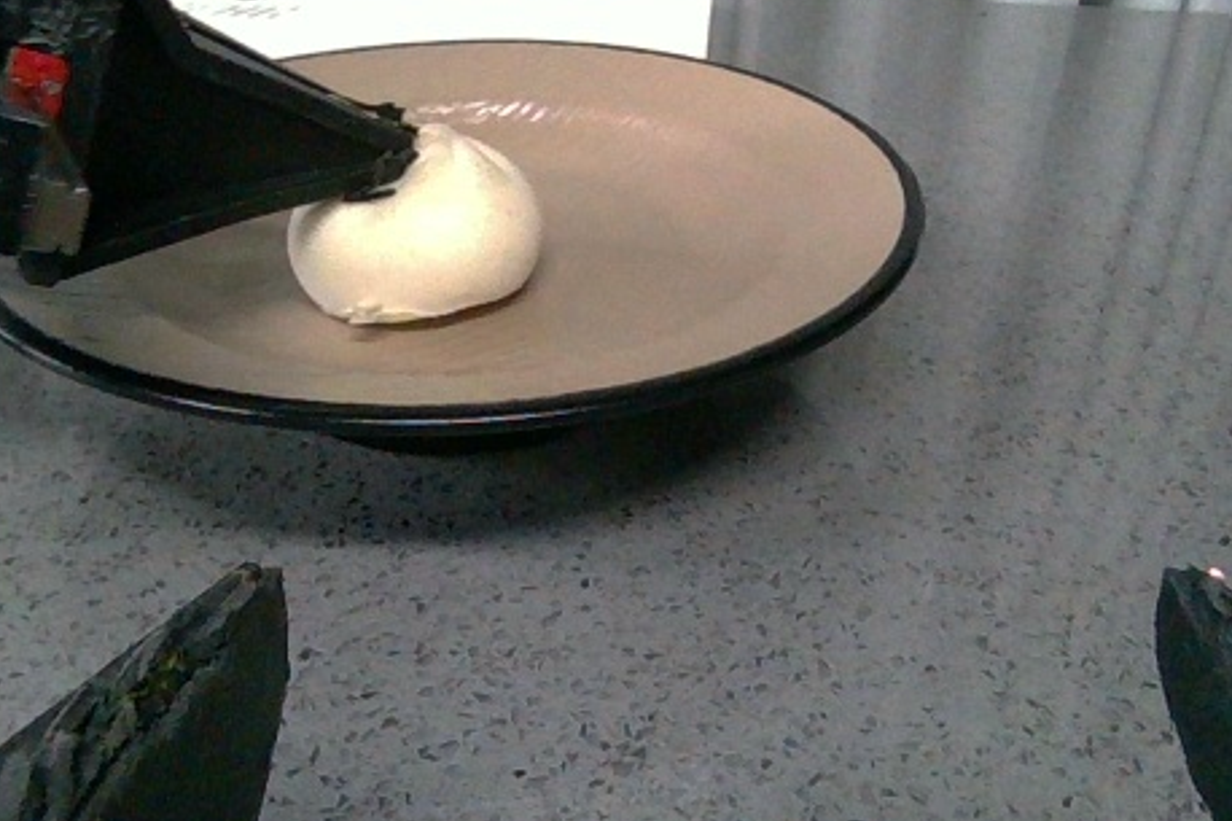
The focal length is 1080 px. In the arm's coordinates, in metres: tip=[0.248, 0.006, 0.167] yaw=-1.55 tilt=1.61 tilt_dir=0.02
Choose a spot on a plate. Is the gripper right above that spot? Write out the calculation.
Plate: at (733, 216)
Spot straight below the gripper: below the image
Offset right in the image ≈ 0.023 m
Offset up in the image ≈ 0.190 m
Image right, in the arm's axes = (cos(yaw), sin(yaw)) = (cos(-1.55), sin(-1.55)) = (0.021, -1.000)
Image up, in the arm's axes = (-sin(yaw), cos(yaw)) = (1.000, 0.021)
Move = offset right × image right + offset up × image up = 0.023 × (0.021, -1.000) + 0.190 × (1.000, 0.021) = (0.190, -0.019) m
New position = tip + move = (0.248, 0.006) + (0.190, -0.019) = (0.438, -0.013) m
Length of the move = √(0.190² + (-0.019)²) = 0.191 m
Lined up (within 0.02 m)? 0.191 ≥ 0.02, so no
